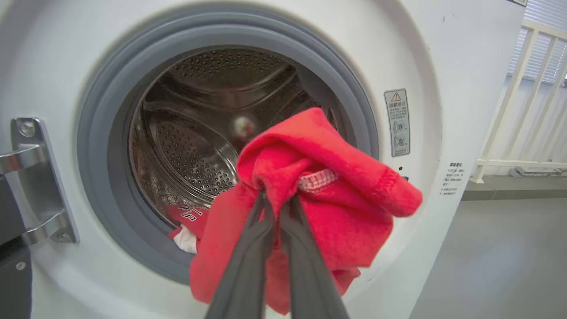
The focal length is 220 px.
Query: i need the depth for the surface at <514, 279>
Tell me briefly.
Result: The surface at <514, 279> sits about 27.3 in away.
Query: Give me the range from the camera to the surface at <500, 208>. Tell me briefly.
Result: 46.2 in, roughly.
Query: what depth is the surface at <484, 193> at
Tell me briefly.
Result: It's 49.1 in away.
